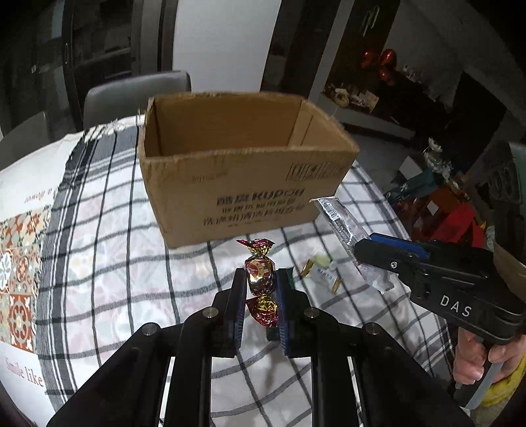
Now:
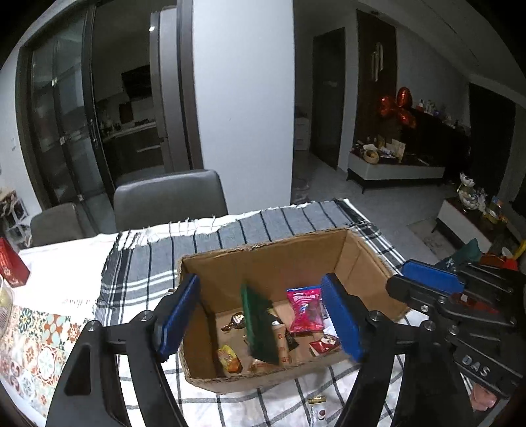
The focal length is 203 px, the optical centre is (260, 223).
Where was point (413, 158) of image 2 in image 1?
[385, 114]
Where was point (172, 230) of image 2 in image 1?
[138, 120]
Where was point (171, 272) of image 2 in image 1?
[134, 149]
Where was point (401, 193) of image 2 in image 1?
[366, 141]
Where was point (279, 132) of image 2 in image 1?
[252, 57]
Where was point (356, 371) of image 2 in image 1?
[307, 239]
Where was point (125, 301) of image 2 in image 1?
[86, 179]
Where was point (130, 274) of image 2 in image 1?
[93, 157]
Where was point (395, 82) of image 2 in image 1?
[384, 43]
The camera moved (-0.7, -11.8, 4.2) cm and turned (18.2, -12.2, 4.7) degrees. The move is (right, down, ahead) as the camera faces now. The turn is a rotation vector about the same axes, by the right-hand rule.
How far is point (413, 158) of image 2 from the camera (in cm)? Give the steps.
Same point in image 1: (385, 114)
Lens distortion: too large to triangulate
Depth ≈ 213.5 cm
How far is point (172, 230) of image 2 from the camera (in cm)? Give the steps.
Same point in image 1: (138, 120)
Lens distortion: too large to triangulate
Depth ≈ 50.7 cm
